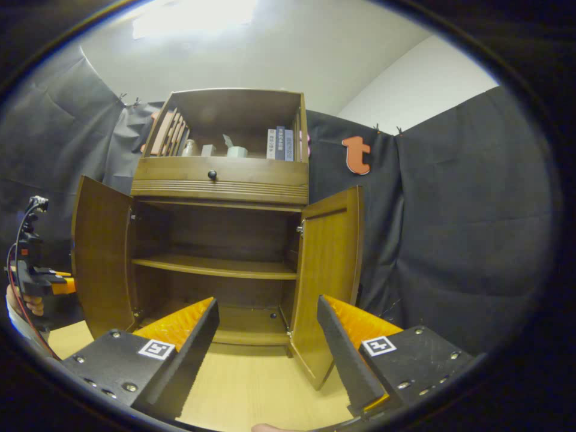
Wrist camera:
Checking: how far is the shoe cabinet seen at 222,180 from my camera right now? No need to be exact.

54 cm

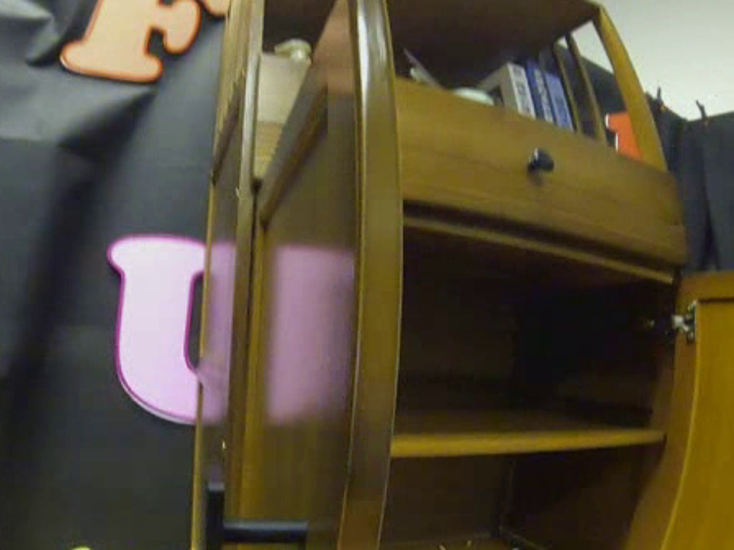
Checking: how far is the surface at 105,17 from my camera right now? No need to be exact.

69 cm

